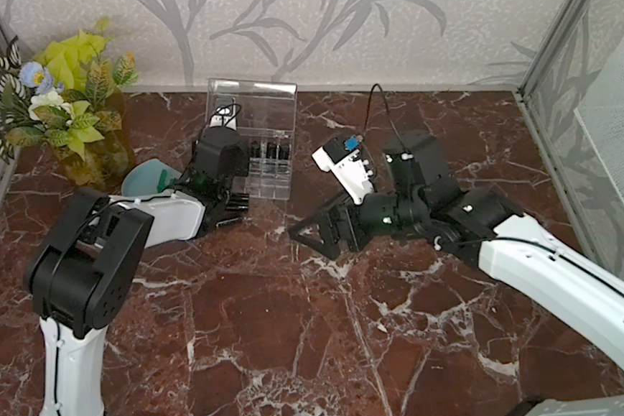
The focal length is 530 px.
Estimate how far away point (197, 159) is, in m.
0.785
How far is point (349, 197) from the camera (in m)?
0.689
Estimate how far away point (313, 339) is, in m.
0.873
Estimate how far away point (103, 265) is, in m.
0.535
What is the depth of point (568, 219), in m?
1.031
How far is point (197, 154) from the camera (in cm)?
78.0
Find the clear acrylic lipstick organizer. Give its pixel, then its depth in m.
(266, 123), 1.174 m
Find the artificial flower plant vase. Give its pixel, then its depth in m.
(65, 97), 0.905 m
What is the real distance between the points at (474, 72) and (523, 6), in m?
0.189
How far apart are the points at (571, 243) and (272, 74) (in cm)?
70.1
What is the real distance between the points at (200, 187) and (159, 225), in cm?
17.3
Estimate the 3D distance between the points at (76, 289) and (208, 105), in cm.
71.6
